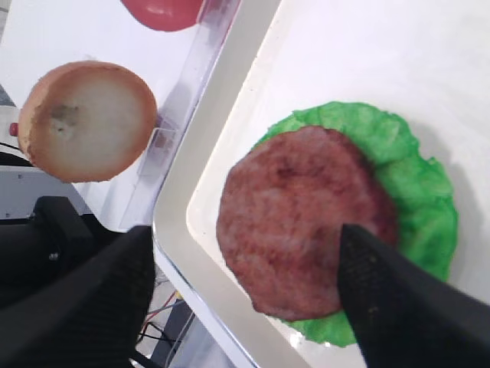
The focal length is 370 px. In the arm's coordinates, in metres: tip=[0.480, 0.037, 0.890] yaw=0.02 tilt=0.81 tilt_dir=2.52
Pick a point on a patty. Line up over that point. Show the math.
Patty: at (298, 219)
Going straight down, the gripper lands at: (320, 237)
Gap right in the picture ≈ -0.011 m
Gap up in the picture ≈ 0.007 m
Picture right, in the arm's axes = (cos(yaw), sin(yaw)) = (cos(0.02), sin(0.02)) = (1.000, 0.020)
Picture up, in the arm's axes = (-sin(yaw), cos(yaw)) = (-0.020, 1.000)
Move = gap right · picture right + gap up · picture up = -0.011 · (1.000, 0.020) + 0.007 · (-0.020, 1.000) = (-0.011, 0.007) m
Goal = tip + move = (0.480, 0.037) + (-0.011, 0.007) = (0.469, 0.044) m
Length of the move = √((-0.011)² + 0.007²) = 0.013 m
Lined up already (within 0.02 m)? 0.013 < 0.02, so yes
